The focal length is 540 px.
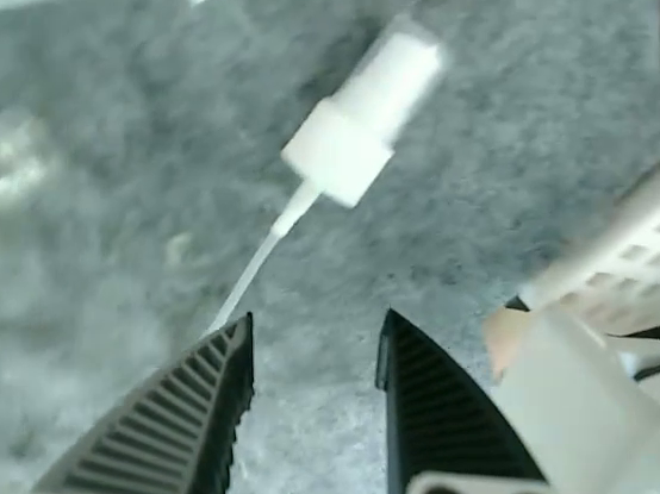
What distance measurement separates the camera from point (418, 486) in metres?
0.08

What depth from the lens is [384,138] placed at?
0.455ft

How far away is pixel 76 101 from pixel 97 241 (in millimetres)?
37

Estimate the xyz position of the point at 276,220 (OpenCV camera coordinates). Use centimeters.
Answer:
(-1.5, -0.7, 15.0)

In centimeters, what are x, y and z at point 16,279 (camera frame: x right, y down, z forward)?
(-8.8, 0.9, 14.8)

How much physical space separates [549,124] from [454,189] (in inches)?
1.15

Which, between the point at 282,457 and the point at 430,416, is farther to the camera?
the point at 282,457

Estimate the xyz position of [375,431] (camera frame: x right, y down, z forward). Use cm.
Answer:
(1.6, 6.5, 18.8)

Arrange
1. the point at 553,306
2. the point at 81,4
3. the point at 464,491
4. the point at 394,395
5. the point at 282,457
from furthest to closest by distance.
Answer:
the point at 282,457, the point at 553,306, the point at 81,4, the point at 394,395, the point at 464,491

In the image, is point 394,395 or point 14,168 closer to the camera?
point 394,395

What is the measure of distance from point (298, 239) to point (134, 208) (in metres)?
0.04

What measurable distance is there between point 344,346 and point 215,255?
51 mm

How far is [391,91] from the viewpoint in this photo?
5.35 inches

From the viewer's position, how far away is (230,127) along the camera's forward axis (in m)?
0.14

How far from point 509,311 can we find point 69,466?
0.13 m

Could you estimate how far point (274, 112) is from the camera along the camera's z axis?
0.14 meters

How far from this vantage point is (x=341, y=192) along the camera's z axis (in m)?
0.14

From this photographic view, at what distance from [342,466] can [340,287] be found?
75 millimetres

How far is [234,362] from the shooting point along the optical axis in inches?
4.33

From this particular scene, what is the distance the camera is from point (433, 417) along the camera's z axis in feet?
0.30

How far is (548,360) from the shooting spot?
0.14 meters

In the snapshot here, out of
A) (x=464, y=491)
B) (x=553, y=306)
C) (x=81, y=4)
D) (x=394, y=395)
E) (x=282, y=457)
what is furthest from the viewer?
(x=282, y=457)

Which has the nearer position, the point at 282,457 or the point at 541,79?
the point at 541,79
